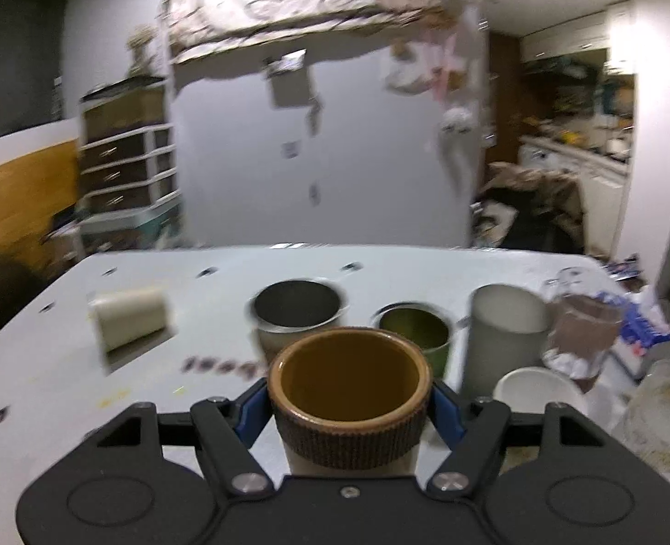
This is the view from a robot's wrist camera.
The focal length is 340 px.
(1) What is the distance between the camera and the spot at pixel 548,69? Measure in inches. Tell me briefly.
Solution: Somewhere near 81.0 inches.
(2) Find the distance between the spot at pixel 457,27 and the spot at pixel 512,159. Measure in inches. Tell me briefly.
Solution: Approximately 94.5 inches.
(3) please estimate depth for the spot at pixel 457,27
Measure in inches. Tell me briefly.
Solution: Estimated at 34.4 inches.
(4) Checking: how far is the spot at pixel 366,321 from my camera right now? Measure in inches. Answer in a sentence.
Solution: The depth is 17.1 inches.
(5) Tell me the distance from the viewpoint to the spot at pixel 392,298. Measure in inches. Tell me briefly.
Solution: Roughly 18.9 inches from the viewpoint.
